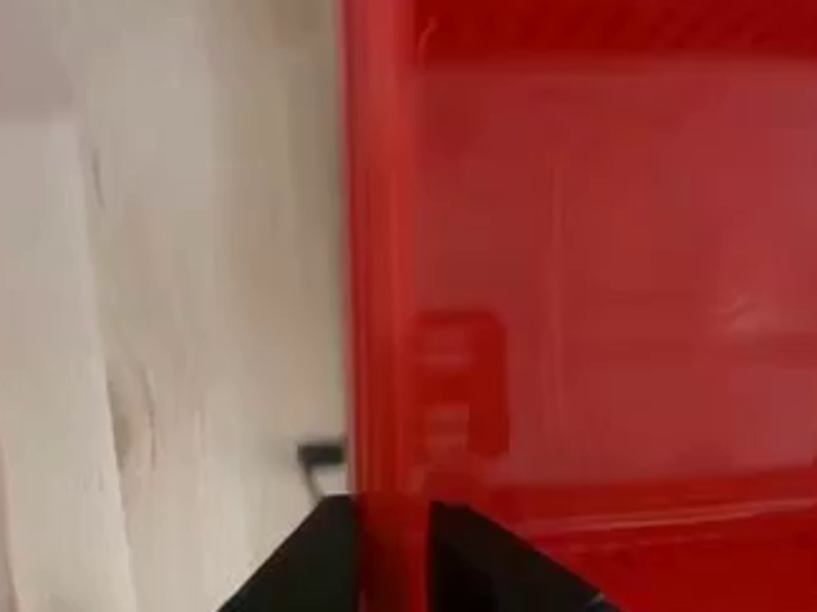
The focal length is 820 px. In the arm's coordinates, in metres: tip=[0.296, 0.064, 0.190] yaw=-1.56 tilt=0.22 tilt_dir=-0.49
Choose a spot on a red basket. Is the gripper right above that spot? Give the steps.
Red basket: at (745, 144)
Going straight down, the gripper lands at: (291, 346)
Offset right in the picture ≈ 0.116 m
Offset up in the picture ≈ 0.064 m
Picture right, in the arm's axes = (cos(yaw), sin(yaw)) = (cos(-1.56), sin(-1.56)) = (0.011, -1.000)
Picture up, in the arm's axes = (-sin(yaw), cos(yaw)) = (1.000, 0.011)
Move = offset right · picture right + offset up · picture up = 0.116 · (0.011, -1.000) + 0.064 · (1.000, 0.011) = (0.065, -0.115) m
Goal = tip + move = (0.296, 0.064) + (0.065, -0.115) = (0.361, -0.051) m
Distance to move = √(0.065² + (-0.115)²) = 0.132 m
Lined up (within 0.02 m)? 0.132 ≥ 0.02, so no
